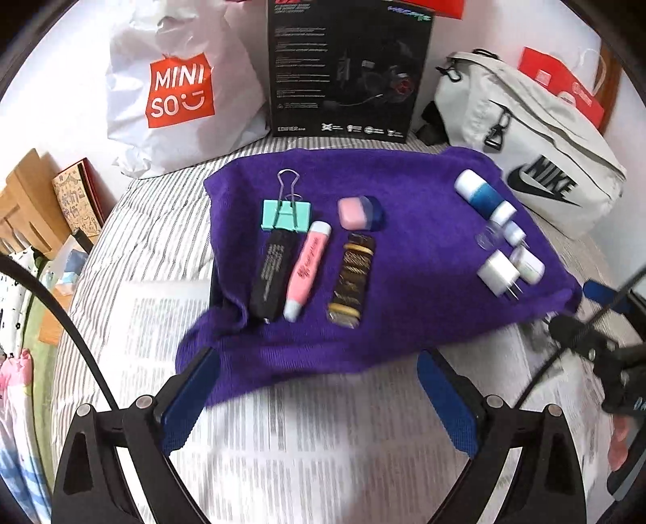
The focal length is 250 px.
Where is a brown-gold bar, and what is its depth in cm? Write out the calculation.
Pixel: (351, 280)
Edges: (338, 276), (367, 284)
Size in pixels = √((367 - 338)² + (284 - 276)²) = 30 px
Real size ≈ 2.2 cm
Distance = focal length × real size / size in pixels = 250 × 2.2 / 30 = 18.3 cm
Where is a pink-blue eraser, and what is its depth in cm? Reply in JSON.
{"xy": [359, 212], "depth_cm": 20.8}
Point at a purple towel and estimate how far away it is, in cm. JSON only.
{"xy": [404, 323], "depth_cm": 17.0}
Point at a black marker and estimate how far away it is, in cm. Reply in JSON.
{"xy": [273, 278], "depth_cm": 17.7}
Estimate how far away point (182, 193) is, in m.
0.257
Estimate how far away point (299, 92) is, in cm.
26.4
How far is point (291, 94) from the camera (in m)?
0.265
